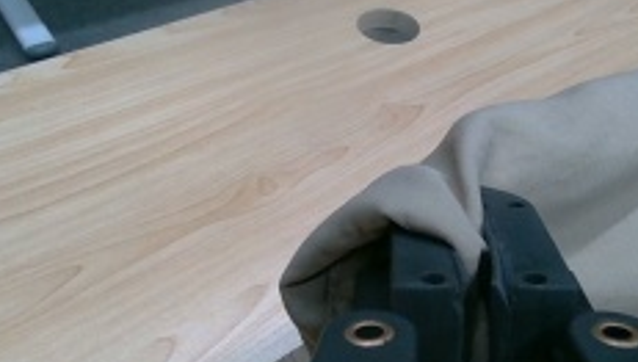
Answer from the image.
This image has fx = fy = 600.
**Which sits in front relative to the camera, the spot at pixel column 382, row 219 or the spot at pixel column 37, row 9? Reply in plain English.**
I'd say the spot at pixel column 382, row 219.

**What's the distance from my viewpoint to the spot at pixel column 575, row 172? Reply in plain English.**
The depth is 0.133 metres.

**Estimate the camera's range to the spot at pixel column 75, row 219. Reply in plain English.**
Around 0.332 metres.

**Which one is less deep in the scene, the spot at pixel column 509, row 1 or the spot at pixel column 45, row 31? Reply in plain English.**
The spot at pixel column 509, row 1 is the nearer one.

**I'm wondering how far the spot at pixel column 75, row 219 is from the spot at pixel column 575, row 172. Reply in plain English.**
Approximately 0.274 metres.

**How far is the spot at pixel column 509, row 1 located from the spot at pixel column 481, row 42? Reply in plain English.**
About 0.073 metres, straight-line.

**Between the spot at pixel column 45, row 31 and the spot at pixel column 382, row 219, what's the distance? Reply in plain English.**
The distance is about 1.593 metres.

